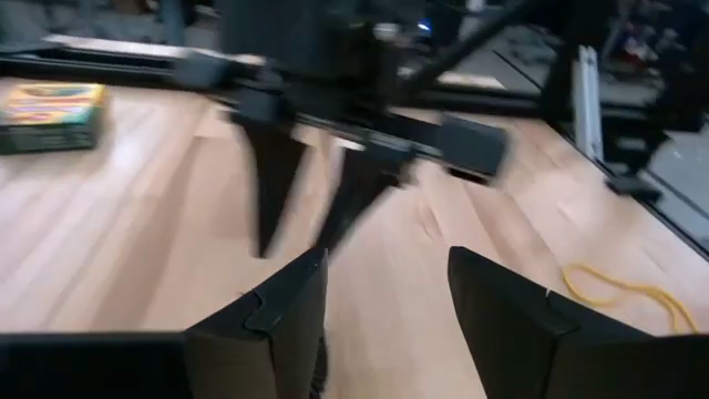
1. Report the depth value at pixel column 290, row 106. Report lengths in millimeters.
183 millimeters.
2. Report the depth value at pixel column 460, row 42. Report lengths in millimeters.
473 millimeters.
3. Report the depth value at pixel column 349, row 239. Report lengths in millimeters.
281 millimeters.
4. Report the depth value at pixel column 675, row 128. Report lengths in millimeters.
575 millimeters.
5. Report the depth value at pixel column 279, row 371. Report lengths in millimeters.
64 millimeters.
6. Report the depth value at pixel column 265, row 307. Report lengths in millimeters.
68 millimeters.
